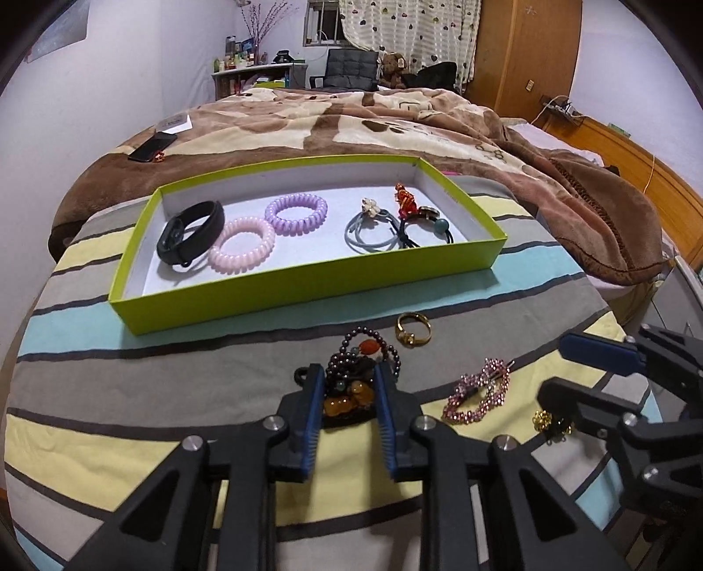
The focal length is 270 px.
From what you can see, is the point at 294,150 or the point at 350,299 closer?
the point at 350,299

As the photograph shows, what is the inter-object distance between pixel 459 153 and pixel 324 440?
714mm

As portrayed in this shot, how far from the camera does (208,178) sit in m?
0.211

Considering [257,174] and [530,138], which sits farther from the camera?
[530,138]

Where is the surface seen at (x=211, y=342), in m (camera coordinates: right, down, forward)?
(-0.076, 0.023, 0.137)

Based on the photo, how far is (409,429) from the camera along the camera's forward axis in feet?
0.250

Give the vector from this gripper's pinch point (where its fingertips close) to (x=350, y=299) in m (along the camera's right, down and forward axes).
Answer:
(0.002, -0.036, 0.036)

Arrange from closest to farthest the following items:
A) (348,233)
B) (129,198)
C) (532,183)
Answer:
(348,233) → (129,198) → (532,183)

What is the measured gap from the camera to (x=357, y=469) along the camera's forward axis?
0.335 ft

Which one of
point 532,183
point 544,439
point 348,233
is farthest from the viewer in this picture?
point 532,183

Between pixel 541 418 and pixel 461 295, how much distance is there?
0.330ft

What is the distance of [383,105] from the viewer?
915mm

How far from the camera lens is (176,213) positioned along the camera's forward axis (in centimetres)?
21.5

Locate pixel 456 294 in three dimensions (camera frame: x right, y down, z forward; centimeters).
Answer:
(7.5, -0.5, 17.8)

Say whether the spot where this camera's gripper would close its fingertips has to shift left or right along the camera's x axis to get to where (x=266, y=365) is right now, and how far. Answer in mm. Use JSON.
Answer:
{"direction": "left", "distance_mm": 41}

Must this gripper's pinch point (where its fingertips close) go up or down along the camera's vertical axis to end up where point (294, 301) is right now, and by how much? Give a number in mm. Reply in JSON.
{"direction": "up", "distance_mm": 35}

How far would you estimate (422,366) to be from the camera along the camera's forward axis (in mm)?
140

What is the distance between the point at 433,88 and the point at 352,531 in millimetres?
2379

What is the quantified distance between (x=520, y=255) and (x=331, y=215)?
0.182 meters

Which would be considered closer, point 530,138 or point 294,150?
point 294,150

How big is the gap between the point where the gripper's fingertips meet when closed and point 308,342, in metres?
0.028

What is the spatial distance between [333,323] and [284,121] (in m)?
0.717

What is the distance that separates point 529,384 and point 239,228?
23.4 cm

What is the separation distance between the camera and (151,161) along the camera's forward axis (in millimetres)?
463

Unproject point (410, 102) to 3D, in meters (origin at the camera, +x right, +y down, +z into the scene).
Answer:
(0.280, -0.902, 0.952)

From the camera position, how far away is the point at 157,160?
464mm

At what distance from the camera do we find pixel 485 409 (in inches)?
4.79
